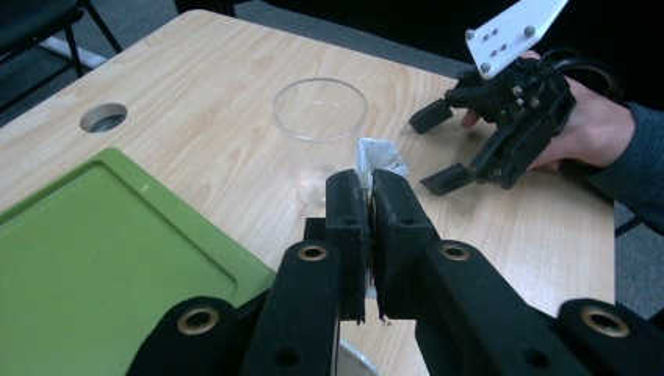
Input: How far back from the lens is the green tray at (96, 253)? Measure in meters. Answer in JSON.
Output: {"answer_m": 0.144}
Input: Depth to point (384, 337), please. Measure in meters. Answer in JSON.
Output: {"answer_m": 0.241}
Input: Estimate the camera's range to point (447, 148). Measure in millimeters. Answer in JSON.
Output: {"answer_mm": 354}
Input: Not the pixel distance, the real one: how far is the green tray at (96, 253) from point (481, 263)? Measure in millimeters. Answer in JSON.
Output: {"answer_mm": 151}
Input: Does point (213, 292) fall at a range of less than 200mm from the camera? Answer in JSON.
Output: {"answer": true}
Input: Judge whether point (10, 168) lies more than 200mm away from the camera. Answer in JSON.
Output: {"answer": true}
